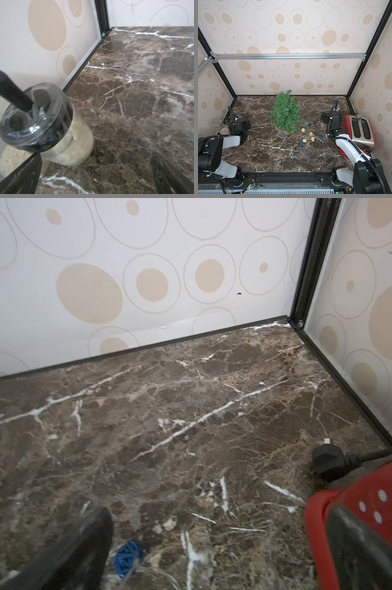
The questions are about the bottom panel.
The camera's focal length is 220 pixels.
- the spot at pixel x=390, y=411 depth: 328 mm.
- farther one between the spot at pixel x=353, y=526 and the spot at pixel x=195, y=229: The spot at pixel x=195, y=229.
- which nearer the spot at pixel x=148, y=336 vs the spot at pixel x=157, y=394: The spot at pixel x=157, y=394.
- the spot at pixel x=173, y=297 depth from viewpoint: 449 mm.
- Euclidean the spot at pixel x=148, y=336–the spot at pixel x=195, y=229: 215 mm.
